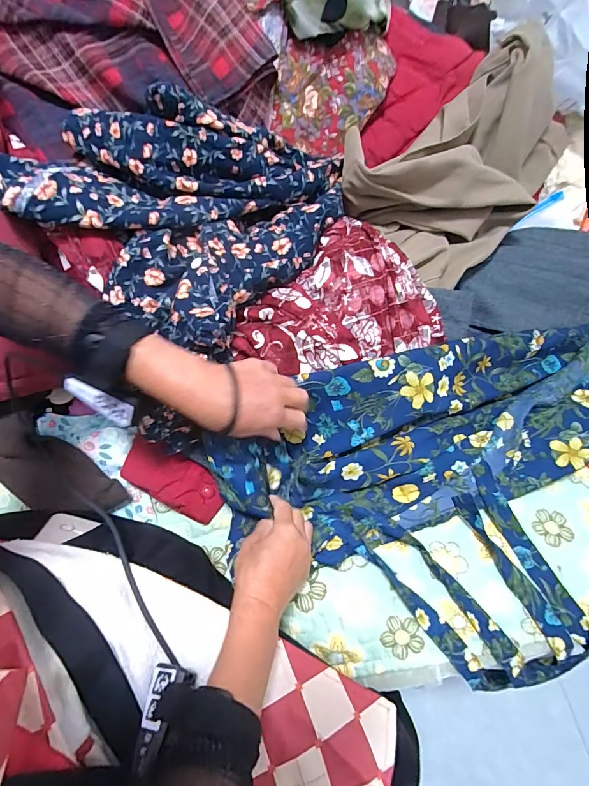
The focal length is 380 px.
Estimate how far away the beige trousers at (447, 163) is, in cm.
47.9
